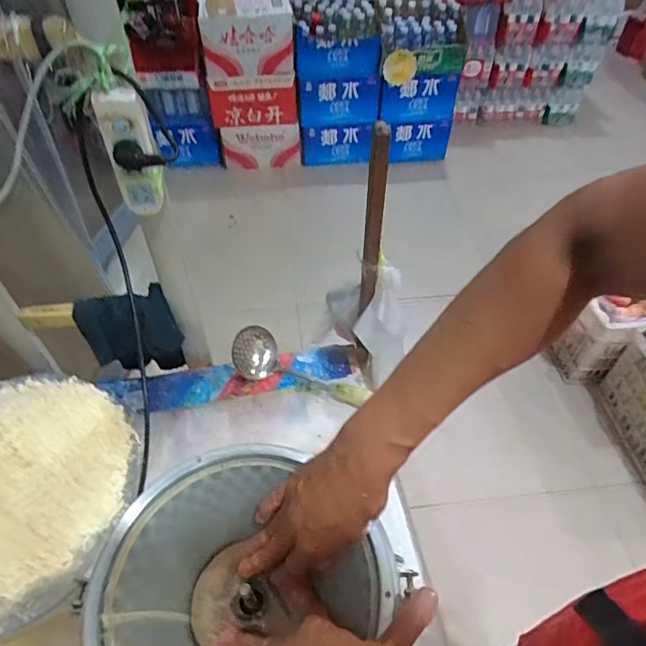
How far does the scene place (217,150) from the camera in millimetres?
2329

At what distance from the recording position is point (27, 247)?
114.5 cm

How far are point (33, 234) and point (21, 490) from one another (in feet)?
2.275

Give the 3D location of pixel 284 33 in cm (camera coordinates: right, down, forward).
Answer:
(-15.7, -117.3, 195.4)

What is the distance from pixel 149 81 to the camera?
6.897 ft

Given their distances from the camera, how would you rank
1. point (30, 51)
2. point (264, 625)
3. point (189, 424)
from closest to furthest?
point (264, 625) < point (30, 51) < point (189, 424)

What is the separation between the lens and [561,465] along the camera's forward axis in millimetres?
1431

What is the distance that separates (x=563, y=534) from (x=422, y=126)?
195.0cm

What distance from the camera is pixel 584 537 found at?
1.346 meters

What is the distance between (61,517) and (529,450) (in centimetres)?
124.4

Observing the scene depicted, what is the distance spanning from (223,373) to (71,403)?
0.297 meters

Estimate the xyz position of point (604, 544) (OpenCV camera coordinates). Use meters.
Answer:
(0.779, 0.614, 1.337)

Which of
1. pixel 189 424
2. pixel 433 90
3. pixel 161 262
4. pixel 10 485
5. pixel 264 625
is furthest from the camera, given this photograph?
pixel 433 90

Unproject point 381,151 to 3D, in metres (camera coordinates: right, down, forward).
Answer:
(0.082, -0.242, 0.682)

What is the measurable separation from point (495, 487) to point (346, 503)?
1.177 m

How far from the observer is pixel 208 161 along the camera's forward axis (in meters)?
2.332

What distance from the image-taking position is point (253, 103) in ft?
7.121

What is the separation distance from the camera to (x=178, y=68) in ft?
7.075

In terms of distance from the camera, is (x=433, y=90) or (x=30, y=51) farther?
(x=433, y=90)

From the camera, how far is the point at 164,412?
95.7 cm

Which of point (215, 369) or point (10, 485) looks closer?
point (10, 485)

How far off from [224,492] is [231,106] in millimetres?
2091

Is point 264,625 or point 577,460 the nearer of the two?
point 264,625
